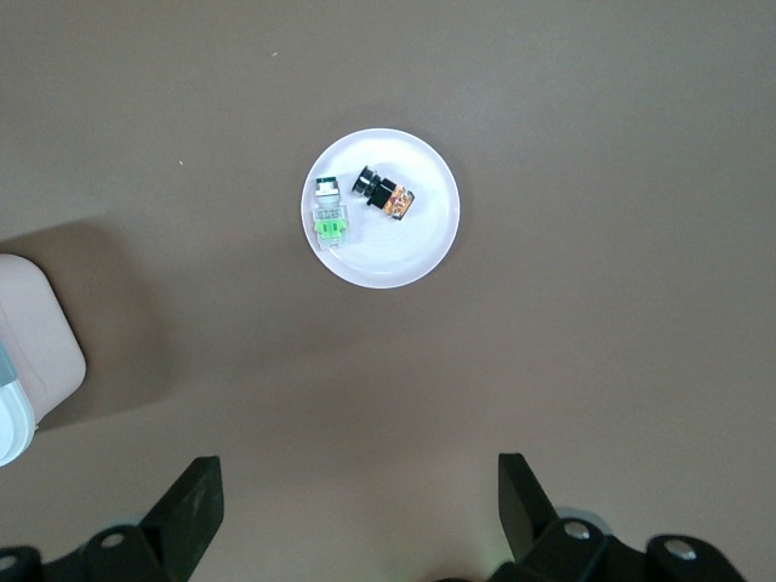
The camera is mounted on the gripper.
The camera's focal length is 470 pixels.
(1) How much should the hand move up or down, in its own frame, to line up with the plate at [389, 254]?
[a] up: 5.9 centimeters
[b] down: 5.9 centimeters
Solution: a
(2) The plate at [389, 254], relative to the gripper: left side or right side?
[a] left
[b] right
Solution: b
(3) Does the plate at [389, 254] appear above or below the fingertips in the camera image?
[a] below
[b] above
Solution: b
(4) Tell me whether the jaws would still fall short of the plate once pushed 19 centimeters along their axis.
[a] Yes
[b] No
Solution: a
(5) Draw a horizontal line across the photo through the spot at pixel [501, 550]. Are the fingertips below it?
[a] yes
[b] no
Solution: b
